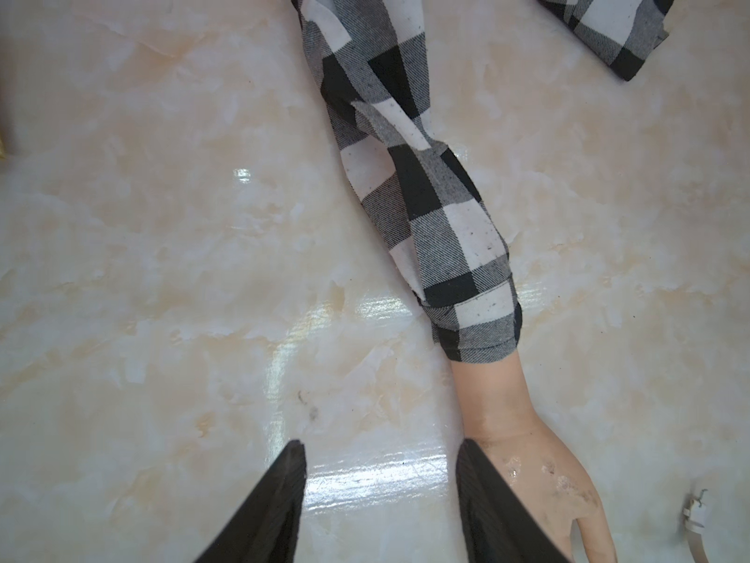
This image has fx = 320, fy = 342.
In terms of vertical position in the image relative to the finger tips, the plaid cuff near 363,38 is further up.
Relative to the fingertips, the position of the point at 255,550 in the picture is lower.
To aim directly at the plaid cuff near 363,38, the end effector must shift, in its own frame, up.
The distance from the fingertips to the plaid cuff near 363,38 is 21.5 cm.
